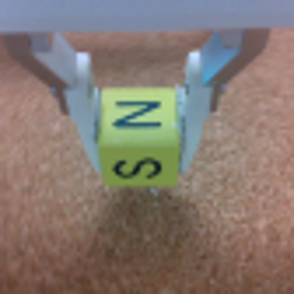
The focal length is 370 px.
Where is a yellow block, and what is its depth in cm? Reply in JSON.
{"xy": [138, 134], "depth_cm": 16.5}
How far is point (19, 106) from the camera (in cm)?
25.7
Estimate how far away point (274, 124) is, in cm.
24.9
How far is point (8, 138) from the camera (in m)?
0.238
